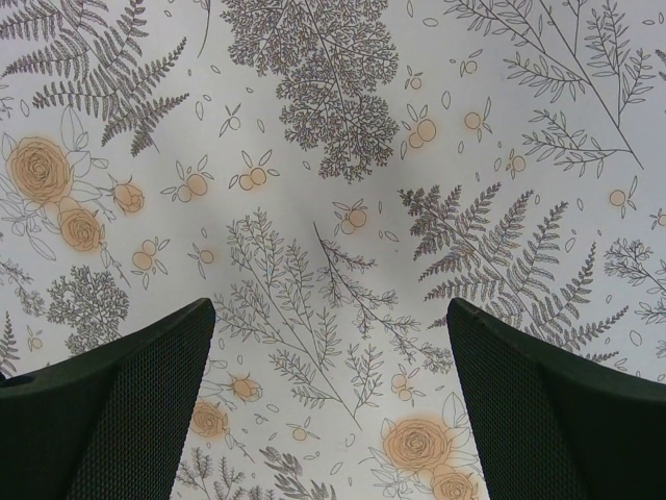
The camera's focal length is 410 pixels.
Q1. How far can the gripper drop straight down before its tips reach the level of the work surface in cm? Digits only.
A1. 9.1

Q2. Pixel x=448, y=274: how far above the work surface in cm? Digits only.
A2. 0.0

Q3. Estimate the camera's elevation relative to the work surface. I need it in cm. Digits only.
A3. 23.0

